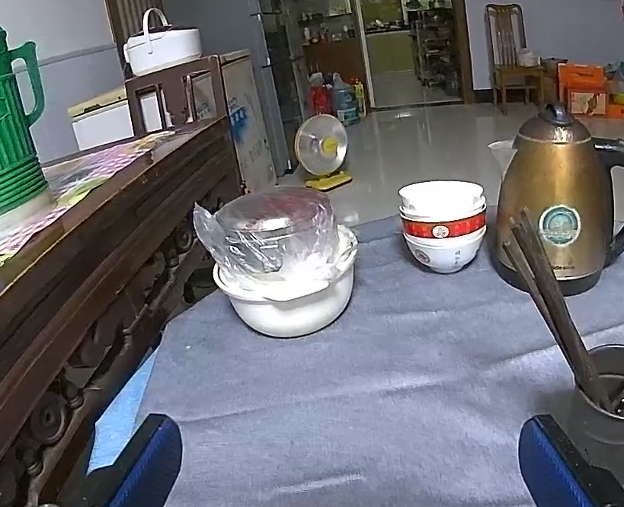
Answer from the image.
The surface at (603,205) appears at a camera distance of 496mm.
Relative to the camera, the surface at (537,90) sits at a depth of 3884mm.
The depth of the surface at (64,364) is 456mm.
